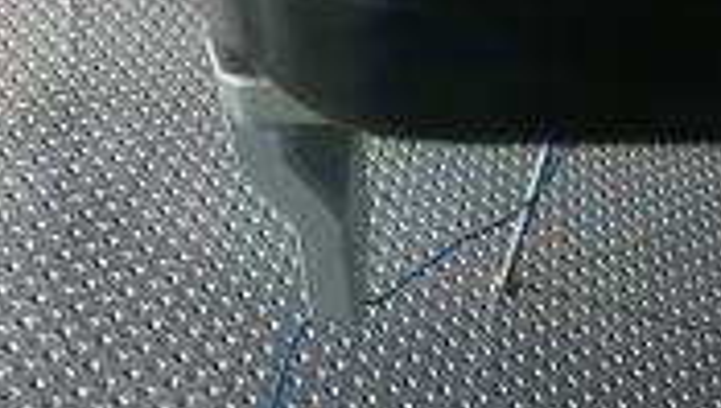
Input: Range to the spot at pixel column 517, row 204? Use centimetres.
Output: About 83.9 cm.
Input: how far between the spot at pixel column 607, row 302 and the spot at pixel column 166, row 389
Use centimetres.
Output: About 28.4 cm.
Input: Let me know the depth of the spot at pixel column 166, row 389. Use centimetres.
Output: About 63.8 cm.
Input: depth of the spot at pixel column 175, row 142 relative to the spot at pixel column 142, row 344, how much more
Use centimetres.
Output: About 15.8 cm.
Input: How far does the spot at pixel column 286, row 401 lie from the point of view of this shot? Use centimetres.
Output: About 64.6 cm.
